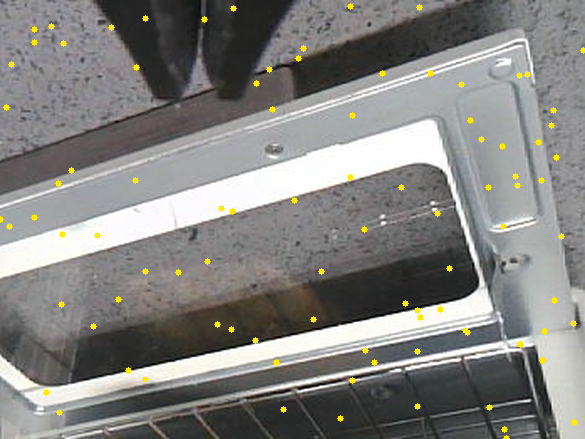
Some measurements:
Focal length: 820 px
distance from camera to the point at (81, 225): 0.309 metres
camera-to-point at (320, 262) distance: 0.394 metres
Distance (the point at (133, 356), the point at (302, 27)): 0.230 metres
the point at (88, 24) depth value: 0.280 metres
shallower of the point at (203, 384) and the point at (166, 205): the point at (166, 205)
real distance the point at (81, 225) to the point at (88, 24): 0.075 metres
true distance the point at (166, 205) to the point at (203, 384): 0.135 metres
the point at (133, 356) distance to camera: 0.448 metres
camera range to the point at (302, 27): 0.290 metres
